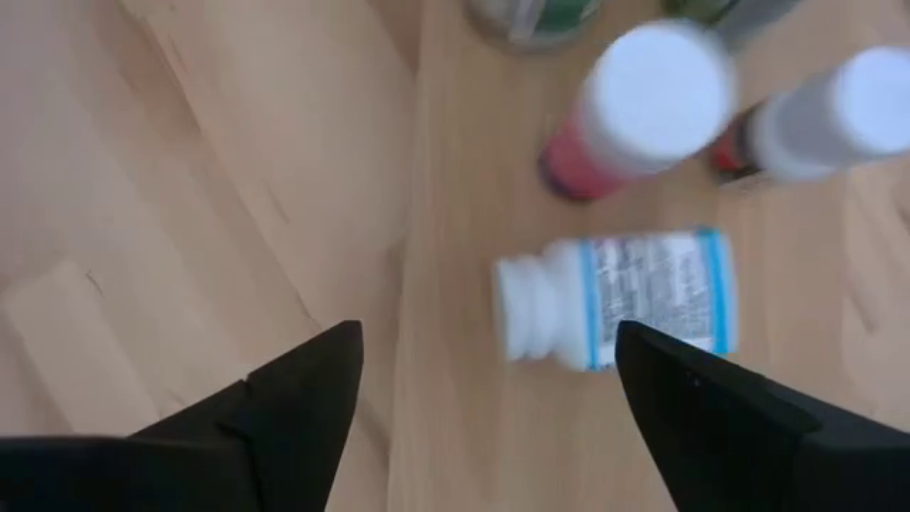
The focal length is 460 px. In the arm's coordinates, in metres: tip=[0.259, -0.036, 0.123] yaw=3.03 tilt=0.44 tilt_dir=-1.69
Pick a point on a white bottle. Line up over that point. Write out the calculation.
White bottle: at (623, 300)
Where the gripper would land: (476, 318)
Error right in the picture ~ 0.049 m
Error up in the picture ~ 0.008 m
Picture right, in the arm's axes = (cos(yaw), sin(yaw)) = (cos(3.03), sin(3.03)) = (-0.994, 0.111)
Picture up, in the arm's axes = (-sin(yaw), cos(yaw)) = (-0.111, -0.994)
Move = error right * picture right + error up * picture up = 0.049 * (-0.994, 0.111) + 0.008 * (-0.111, -0.994) = (-0.050, -0.003) m
New position = tip + move = (0.259, -0.036) + (-0.050, -0.003) = (0.209, -0.039) m
Distance to move = sqrt((-0.050)**2 + (-0.003)**2) = 0.050 m
Lined up before the move (within 0.02 m)? 0.050 >= 0.02, so no
